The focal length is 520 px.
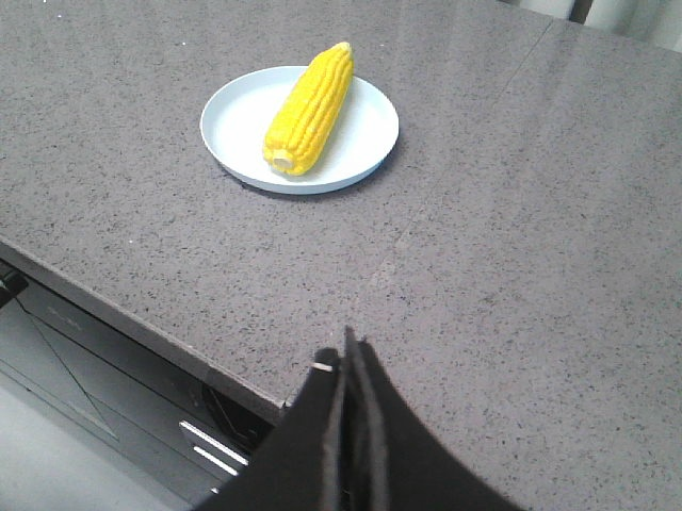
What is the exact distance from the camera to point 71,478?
1.109m

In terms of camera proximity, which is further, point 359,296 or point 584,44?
point 584,44

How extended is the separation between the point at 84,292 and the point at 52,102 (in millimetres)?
246

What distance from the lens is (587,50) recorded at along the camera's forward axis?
638 mm

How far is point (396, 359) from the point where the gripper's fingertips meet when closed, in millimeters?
244

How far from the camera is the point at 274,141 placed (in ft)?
1.436

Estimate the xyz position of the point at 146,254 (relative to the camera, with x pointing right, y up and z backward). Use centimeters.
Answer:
(-14.6, -0.9, -40.3)

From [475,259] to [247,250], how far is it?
17.9 cm

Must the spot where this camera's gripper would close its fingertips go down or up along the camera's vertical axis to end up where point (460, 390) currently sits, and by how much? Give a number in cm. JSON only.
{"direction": "down", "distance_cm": 6.3}

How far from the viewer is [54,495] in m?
1.086

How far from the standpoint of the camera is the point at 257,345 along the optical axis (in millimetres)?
356

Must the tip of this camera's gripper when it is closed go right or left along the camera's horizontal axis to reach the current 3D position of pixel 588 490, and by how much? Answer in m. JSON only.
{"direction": "right", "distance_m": 0.141}

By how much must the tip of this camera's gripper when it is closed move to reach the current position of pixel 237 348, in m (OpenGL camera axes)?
(-0.071, -0.039, -0.237)

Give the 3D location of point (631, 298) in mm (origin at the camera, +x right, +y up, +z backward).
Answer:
(219, -41, -395)

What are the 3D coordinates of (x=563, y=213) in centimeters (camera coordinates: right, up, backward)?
(19.3, 2.6, -45.2)

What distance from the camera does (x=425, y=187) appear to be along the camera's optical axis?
0.466m

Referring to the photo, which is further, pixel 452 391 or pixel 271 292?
pixel 271 292

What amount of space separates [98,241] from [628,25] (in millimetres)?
684

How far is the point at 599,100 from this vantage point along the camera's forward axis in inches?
22.40

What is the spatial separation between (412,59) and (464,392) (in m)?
0.410

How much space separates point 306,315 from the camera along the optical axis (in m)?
0.373

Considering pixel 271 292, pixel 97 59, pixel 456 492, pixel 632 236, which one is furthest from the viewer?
pixel 97 59

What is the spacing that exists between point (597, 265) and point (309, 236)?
22.8cm

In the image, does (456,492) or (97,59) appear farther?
(97,59)

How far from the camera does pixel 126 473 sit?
1116 millimetres

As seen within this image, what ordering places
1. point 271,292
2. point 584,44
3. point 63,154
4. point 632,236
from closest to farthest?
point 271,292, point 632,236, point 63,154, point 584,44

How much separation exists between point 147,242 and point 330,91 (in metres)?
0.209
